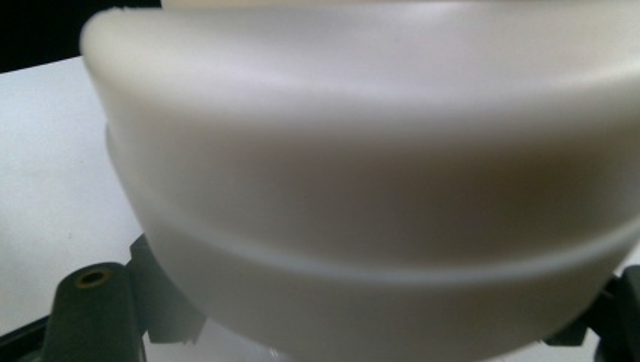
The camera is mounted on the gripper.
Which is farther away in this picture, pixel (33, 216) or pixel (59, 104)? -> pixel (59, 104)
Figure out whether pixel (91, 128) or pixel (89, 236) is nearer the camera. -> pixel (89, 236)
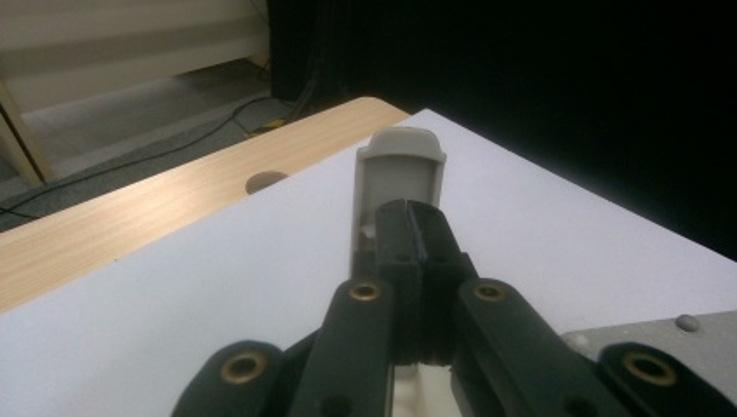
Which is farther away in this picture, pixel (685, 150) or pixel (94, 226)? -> pixel (685, 150)
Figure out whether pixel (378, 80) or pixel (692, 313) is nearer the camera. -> pixel (692, 313)
